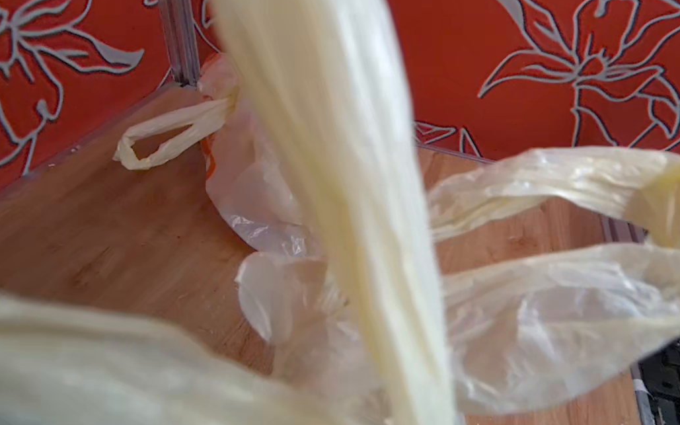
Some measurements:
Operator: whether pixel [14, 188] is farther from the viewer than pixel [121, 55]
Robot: no
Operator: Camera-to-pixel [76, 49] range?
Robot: It's 66.0 centimeters away.
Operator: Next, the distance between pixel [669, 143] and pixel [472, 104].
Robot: About 33.0 centimeters apart.
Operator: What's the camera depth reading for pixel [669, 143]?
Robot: Looks like 63.1 centimeters.
